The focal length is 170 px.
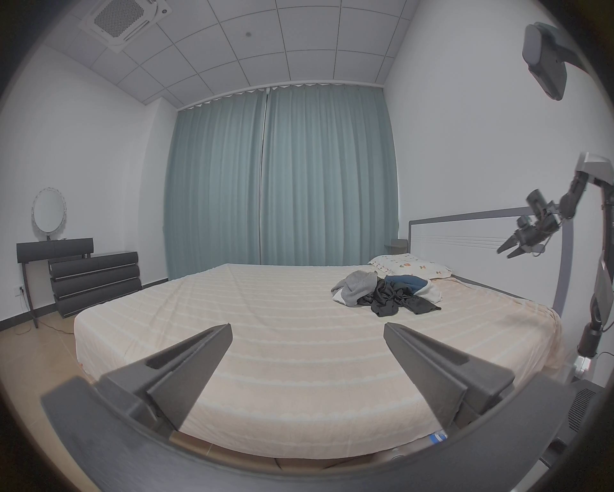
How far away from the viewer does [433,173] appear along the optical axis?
1.143m

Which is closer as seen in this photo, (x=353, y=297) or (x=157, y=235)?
(x=353, y=297)

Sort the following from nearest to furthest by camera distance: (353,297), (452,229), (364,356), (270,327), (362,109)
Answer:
1. (364,356)
2. (270,327)
3. (353,297)
4. (452,229)
5. (362,109)

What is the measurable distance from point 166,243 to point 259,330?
100.84 inches

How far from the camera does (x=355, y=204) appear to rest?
187.6cm

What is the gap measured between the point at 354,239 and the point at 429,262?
957mm

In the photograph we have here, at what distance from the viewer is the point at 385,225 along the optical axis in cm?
192.0

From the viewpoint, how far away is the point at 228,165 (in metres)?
1.927

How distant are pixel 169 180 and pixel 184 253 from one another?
3.848 feet

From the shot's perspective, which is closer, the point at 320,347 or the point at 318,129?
the point at 320,347

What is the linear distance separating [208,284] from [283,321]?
65.0 centimetres

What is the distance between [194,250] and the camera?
80.42 inches

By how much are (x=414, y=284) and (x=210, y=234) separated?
2226 millimetres

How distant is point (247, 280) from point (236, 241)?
105.2cm

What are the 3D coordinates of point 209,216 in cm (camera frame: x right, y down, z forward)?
(-127.9, -39.0, 198.9)

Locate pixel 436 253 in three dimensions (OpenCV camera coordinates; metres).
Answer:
(1.058, 0.062, 1.133)

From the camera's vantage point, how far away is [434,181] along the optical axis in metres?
1.136

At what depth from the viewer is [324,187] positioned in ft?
6.174

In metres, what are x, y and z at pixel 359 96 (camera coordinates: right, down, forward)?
(0.746, -2.079, 1.773)

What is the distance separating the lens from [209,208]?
1.981m

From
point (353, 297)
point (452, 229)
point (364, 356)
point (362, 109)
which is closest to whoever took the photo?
point (364, 356)

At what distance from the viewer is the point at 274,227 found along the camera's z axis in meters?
1.940

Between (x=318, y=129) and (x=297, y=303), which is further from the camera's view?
(x=318, y=129)
